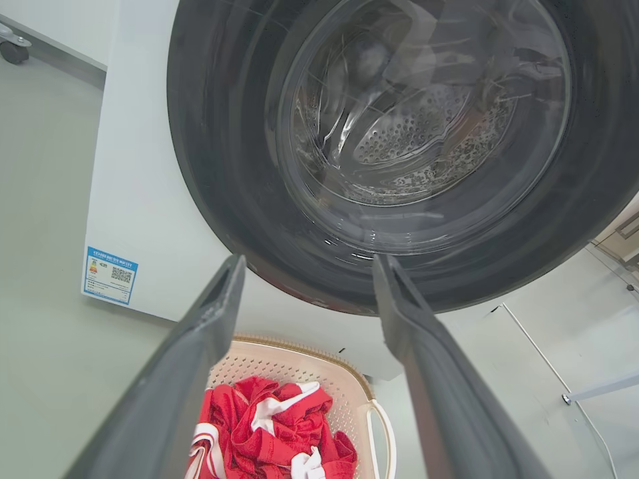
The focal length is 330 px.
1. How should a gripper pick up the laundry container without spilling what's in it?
Grip it firmly by its rim or handle and lift it slowly while keeping it level.
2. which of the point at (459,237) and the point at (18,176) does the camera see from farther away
The point at (18,176).
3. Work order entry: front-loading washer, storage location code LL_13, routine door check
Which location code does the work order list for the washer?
The work order lists location code LL_13.
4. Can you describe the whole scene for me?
A white front-loading washing machine with a large dark round door stands on a pale floor. Below it in the view is a basket holding red and white clothes. Two grey gripper fingers reach in from the bottom of the view.
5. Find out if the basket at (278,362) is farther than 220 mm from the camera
Yes.
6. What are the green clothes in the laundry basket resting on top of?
The clothes in the basket are actually red and white, not green, and they rest inside the basket itself.
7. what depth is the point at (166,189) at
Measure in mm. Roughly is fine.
369 mm.
